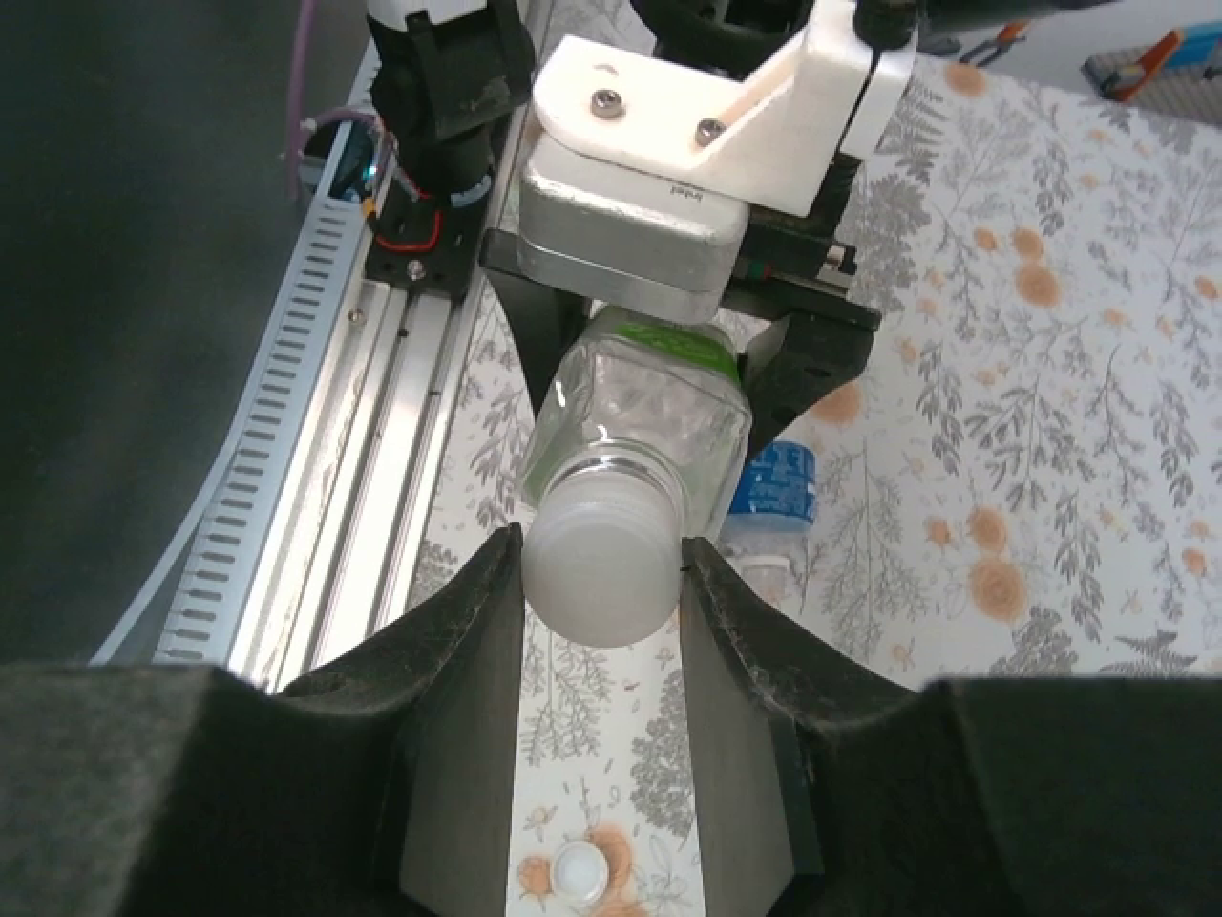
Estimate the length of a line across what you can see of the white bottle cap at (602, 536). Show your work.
Actual size ~ 3.3 cm
Edge pixels: (602, 470), (602, 646)
Apparent size = 646 - 470 = 176 px
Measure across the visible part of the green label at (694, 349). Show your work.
Actual size ~ 3.1 cm
Edge pixels: (630, 323), (736, 366)
Apparent size = sqrt((736 - 630)**2 + (366 - 323)**2) = 114 px
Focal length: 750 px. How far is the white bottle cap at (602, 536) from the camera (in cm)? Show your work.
Depth = focal length * actual size / apparent size = 750 * 3.3 / 176 = 14.1 cm
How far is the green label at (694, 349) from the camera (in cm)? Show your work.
Depth = focal length * actual size / apparent size = 750 * 3.1 / 114 = 20.4 cm
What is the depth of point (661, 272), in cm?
14.0
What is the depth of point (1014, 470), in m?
0.54
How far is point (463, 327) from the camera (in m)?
0.51
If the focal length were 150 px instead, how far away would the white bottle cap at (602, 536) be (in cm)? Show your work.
Depth = focal length * actual size / apparent size = 150 * 3.3 / 176 = 2.8 cm
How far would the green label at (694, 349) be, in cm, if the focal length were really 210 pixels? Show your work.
Depth = focal length * actual size / apparent size = 210 * 3.1 / 114 = 5.7 cm
